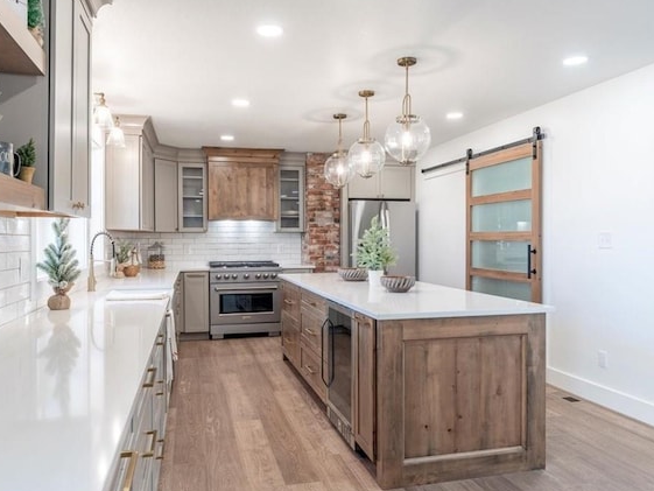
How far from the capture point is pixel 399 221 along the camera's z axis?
6.49 metres

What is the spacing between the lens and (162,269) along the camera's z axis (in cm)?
624

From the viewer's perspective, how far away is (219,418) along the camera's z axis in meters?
3.50

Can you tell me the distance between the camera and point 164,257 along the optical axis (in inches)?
258

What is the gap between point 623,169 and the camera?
3685 millimetres

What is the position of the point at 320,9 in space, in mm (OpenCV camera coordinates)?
(-36, -1197, 2590)

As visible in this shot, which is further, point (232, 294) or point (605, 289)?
point (232, 294)

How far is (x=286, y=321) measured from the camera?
4984mm

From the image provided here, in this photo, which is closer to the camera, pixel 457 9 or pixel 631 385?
pixel 457 9

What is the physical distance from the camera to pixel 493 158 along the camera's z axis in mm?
5107

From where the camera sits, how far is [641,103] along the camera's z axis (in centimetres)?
354

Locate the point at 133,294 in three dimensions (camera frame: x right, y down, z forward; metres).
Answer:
(-1.28, 0.32, 3.36)

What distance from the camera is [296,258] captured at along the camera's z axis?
703cm

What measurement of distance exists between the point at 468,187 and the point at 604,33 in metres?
2.69

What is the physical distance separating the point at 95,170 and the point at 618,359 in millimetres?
4633

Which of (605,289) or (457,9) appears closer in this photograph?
(457,9)

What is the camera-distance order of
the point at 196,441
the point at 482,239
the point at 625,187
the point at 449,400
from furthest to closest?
the point at 482,239, the point at 625,187, the point at 196,441, the point at 449,400

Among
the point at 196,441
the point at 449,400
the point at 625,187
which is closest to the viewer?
the point at 449,400

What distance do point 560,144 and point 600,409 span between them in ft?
6.94

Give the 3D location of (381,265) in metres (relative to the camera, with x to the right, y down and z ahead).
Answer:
(0.39, 0.14, 3.63)

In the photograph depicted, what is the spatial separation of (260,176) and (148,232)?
5.20 feet

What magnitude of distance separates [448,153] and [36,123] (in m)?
5.00

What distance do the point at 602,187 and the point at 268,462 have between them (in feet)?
10.1
